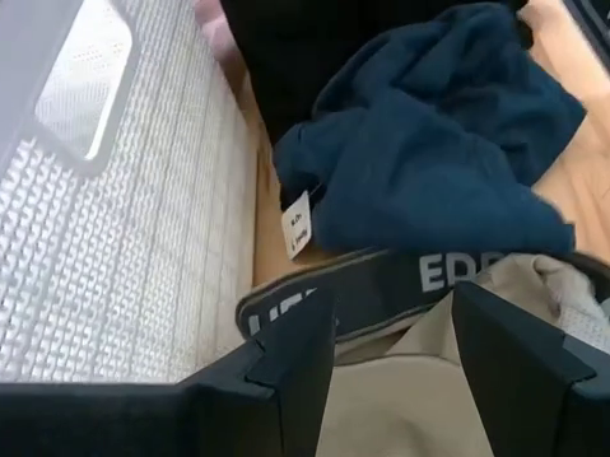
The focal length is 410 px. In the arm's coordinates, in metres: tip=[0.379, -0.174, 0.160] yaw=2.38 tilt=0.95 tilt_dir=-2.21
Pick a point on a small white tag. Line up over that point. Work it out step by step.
Small white tag: at (294, 229)
Spot straight below the gripper: (418, 378)
Gap right in the picture ~ -0.077 m
Gap up in the picture ~ 0.114 m
Picture right, in the arm's axes = (cos(yaw), sin(yaw)) = (cos(2.38), sin(2.38)) = (-0.724, 0.690)
Picture up, in the arm's axes = (-sin(yaw), cos(yaw)) = (-0.690, -0.724)
Move = gap right * picture right + gap up * picture up = -0.077 * (-0.724, 0.690) + 0.114 * (-0.690, -0.724) = (-0.023, -0.136) m
New position = tip + move = (0.379, -0.174) + (-0.023, -0.136) = (0.356, -0.310) m
Length of the move = sqrt((-0.023)**2 + (-0.136)**2) = 0.138 m
Lined up before moving (within 0.02 m)? 0.138 >= 0.02, so no
